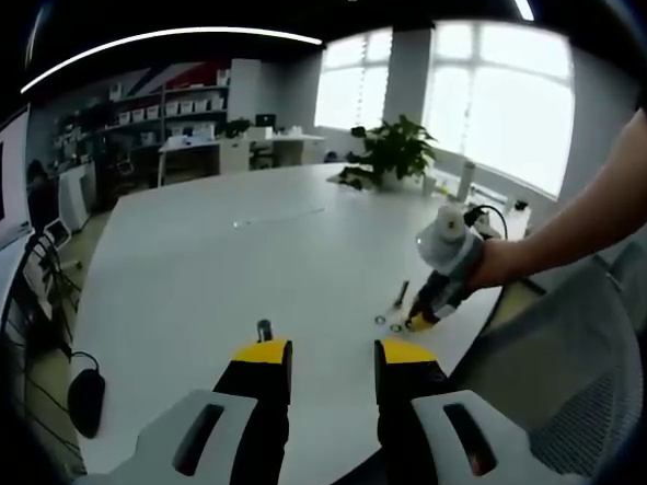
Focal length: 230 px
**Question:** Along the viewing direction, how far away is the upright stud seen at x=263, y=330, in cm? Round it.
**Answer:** 26 cm

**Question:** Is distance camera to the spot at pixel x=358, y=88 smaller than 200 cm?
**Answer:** No

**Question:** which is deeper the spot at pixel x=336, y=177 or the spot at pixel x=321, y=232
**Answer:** The spot at pixel x=336, y=177

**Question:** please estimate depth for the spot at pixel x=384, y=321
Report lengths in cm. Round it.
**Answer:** 37 cm

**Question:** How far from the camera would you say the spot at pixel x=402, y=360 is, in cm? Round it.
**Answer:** 9 cm

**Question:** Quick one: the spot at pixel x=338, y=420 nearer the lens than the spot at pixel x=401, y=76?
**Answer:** Yes

